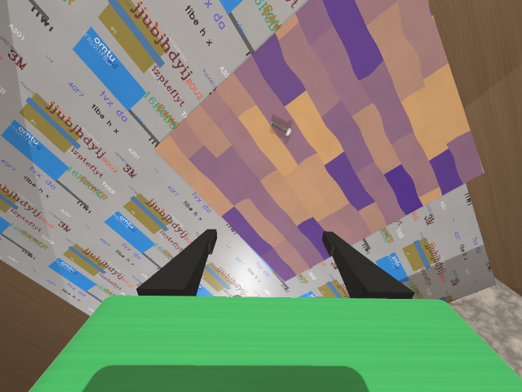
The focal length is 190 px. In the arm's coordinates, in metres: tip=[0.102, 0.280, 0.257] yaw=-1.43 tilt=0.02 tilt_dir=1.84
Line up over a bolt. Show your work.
Bolt: at (281, 128)
Where the gripper would land: (265, 165)
Offset right in the picture ≈ 0.021 m
Offset up in the picture ≈ 0.058 m
Picture right, in the arm's axes = (cos(yaw), sin(yaw)) = (cos(-1.43), sin(-1.43)) = (0.140, -0.990)
Picture up, in the arm's axes = (-sin(yaw), cos(yaw)) = (0.990, 0.140)
Move = offset right * picture right + offset up * picture up = 0.021 * (0.140, -0.990) + 0.058 * (0.990, 0.140) = (0.060, -0.013) m
Target = tip + move = (0.102, 0.280) + (0.060, -0.013) = (0.162, 0.267) m
Length of the move = sqrt(0.060^2 + (-0.013)^2) = 0.061 m
Already lined up (within 0.02 m)? 0.061 >= 0.02, so no
